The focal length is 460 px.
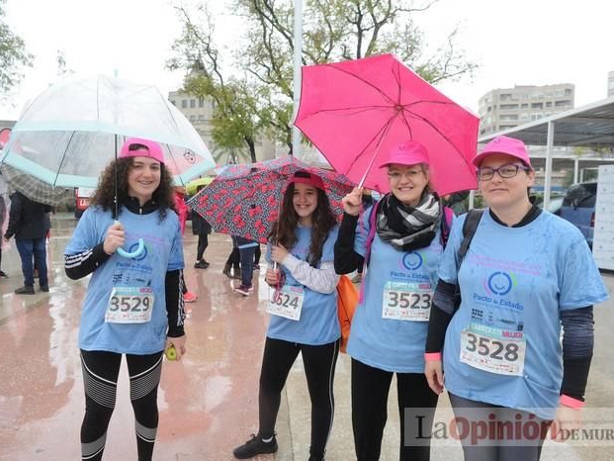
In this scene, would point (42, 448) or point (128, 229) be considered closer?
point (128, 229)

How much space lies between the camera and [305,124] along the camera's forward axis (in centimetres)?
262

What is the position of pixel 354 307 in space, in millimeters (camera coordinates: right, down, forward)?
(270, 435, 2602)

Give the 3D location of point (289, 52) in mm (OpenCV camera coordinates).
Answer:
(-760, -7639, 19785)

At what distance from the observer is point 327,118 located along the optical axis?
8.47 feet

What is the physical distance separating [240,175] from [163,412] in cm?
192

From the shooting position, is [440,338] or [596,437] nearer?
[440,338]

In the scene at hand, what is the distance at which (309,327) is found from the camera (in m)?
2.57

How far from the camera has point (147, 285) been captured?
7.52ft

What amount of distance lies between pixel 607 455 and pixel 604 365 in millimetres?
1726

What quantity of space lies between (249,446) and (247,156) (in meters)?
38.4

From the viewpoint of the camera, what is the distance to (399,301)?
2.14 metres

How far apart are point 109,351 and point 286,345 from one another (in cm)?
93

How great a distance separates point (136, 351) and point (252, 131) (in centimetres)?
1998

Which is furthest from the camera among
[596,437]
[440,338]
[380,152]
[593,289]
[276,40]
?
[276,40]

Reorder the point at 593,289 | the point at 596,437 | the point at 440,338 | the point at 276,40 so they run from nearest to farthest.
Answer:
1. the point at 593,289
2. the point at 440,338
3. the point at 596,437
4. the point at 276,40

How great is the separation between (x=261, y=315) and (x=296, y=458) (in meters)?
3.29

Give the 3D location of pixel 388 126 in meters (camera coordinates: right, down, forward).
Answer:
(0.43, -0.56, 2.44)

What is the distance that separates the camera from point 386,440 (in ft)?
9.85

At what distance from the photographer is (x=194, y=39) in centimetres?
2108

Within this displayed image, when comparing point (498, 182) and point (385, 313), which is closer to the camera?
point (498, 182)

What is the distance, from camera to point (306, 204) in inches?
104

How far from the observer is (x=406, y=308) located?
213cm
